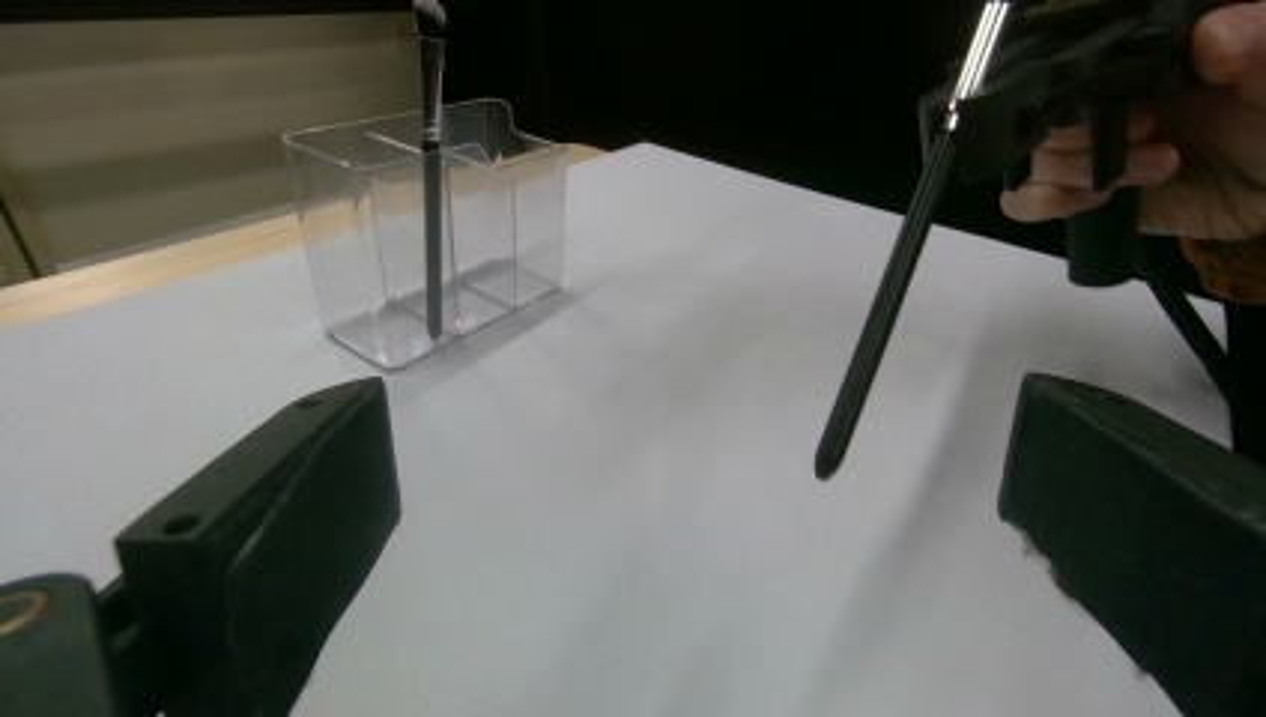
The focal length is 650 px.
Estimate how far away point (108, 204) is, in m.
1.221
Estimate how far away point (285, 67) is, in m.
1.372
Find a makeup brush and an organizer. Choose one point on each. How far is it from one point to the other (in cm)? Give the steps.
Makeup brush: at (434, 88), depth ≈ 26.8 cm
Organizer: at (521, 240), depth ≈ 34.3 cm
Difference in the image plane ≈ 5.5 cm
Depth difference = 34.3 − 26.8 = 7.5 cm
Straight-line distance = √(difference in the image plane² + depth difference²) = √(5.5² + 7.5²) = 9.3 cm
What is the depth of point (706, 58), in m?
0.969
